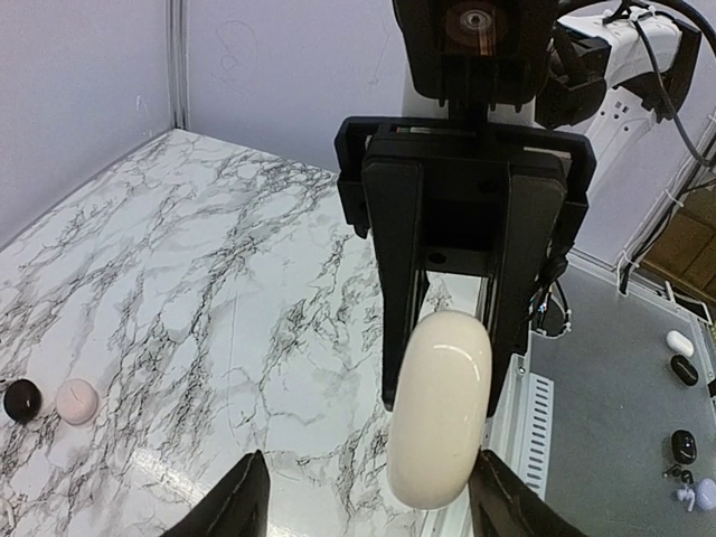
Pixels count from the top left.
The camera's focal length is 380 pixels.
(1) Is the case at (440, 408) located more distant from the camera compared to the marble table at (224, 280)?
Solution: No
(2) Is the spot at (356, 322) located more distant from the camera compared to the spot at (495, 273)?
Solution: Yes
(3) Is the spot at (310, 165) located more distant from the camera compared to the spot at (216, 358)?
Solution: Yes
